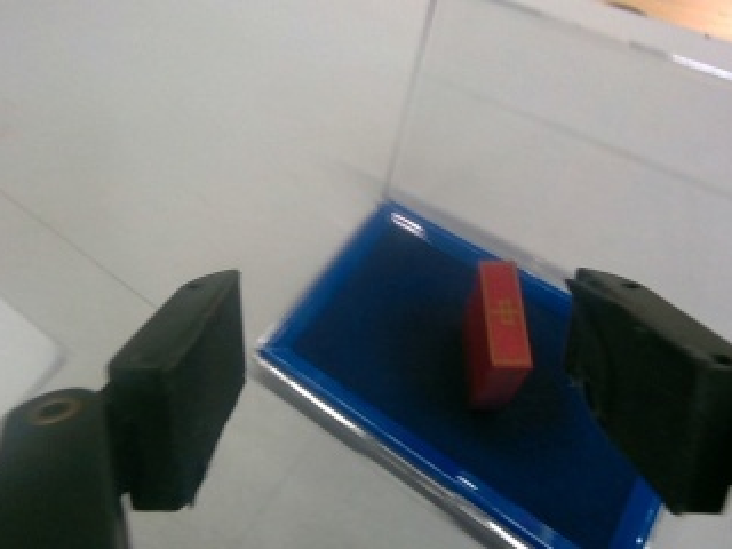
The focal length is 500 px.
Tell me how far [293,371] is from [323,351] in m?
0.013

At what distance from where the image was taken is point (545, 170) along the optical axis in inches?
9.28

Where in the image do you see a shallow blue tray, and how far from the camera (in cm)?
(380, 332), 18.0 cm

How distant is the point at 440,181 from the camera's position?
0.234 m

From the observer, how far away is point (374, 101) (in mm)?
264

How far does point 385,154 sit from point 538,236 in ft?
0.273

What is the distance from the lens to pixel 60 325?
0.203 meters

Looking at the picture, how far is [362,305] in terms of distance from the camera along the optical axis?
186 mm

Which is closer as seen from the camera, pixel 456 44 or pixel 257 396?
pixel 257 396

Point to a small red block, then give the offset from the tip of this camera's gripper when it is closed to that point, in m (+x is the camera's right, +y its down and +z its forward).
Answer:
(497, 332), offset (0.027, 0.009, 0.020)

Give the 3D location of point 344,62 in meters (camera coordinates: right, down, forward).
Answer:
(-0.013, -0.121, 0.283)

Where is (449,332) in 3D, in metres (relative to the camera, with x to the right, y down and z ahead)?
(0.030, 0.021, 0.180)

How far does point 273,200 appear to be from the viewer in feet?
0.765

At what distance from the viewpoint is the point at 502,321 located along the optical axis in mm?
134

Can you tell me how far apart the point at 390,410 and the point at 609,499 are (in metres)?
0.071

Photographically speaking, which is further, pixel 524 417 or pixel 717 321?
pixel 717 321

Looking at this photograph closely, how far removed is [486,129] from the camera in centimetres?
25.1

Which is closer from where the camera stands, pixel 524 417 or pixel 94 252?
pixel 524 417

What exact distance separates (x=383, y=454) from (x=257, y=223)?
117 millimetres
